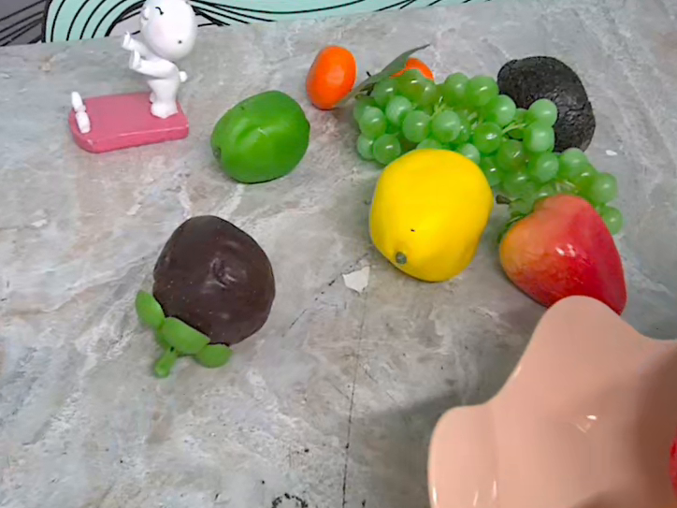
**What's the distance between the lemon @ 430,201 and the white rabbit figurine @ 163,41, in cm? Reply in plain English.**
approx 19.9cm

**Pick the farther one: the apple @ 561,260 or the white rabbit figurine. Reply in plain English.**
Farther: the white rabbit figurine

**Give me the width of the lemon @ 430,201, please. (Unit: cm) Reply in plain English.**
Approximately 6.2cm.

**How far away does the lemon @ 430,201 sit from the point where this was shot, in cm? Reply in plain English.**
Looks like 33.4cm.

